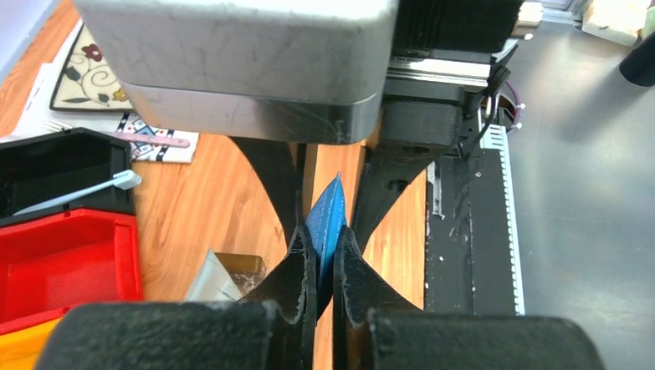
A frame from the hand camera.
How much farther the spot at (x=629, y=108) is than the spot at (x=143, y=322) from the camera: 59.2cm.
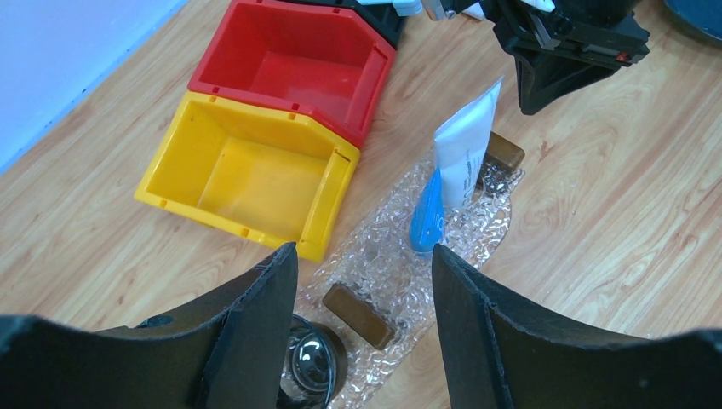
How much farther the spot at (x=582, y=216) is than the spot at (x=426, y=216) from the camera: 11.6cm.
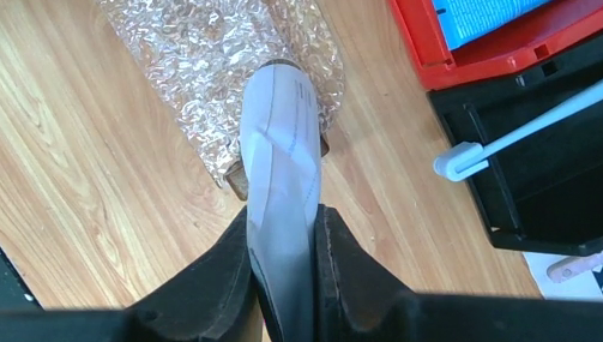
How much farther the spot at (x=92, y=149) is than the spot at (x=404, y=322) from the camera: 33.2cm.
